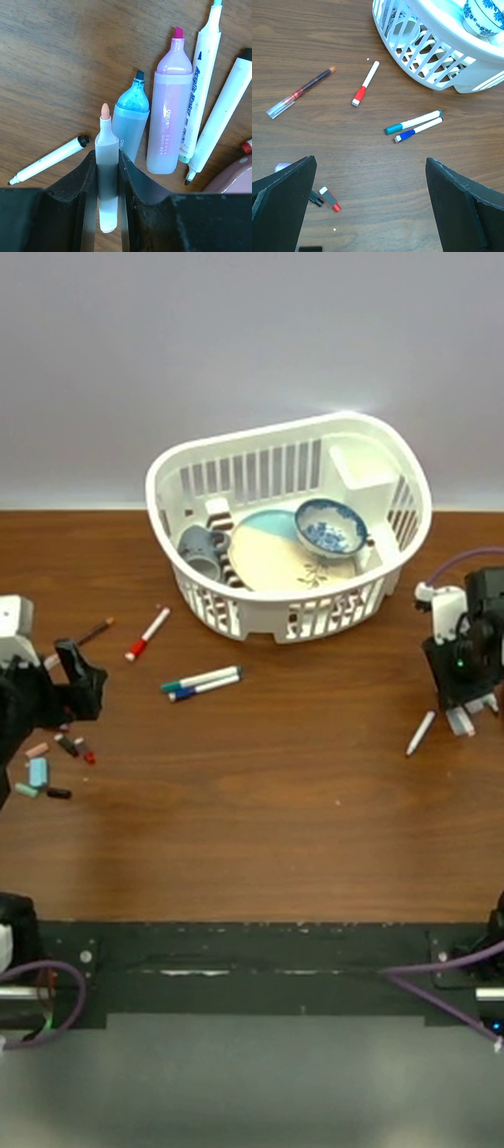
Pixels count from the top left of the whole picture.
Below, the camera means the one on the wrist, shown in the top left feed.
1. Tell me the sideways distance I'd have to cover to line up with the pink plate at pixel (246, 173). Use cm.
10.2 centimeters right
2. Tell me the sideways distance I'd have to cover to line up with the thin white pen at pixel (47, 161). Use cm.
4.9 centimeters left
3. distance gripper fingertips→the orange-tip highlighter at pixel (106, 134) (cm)?
Roughly 3.2 centimeters
4. How far must you still advance to be level with the thin white pen at pixel (47, 161) (cm)?
Roughly 0.5 centimeters
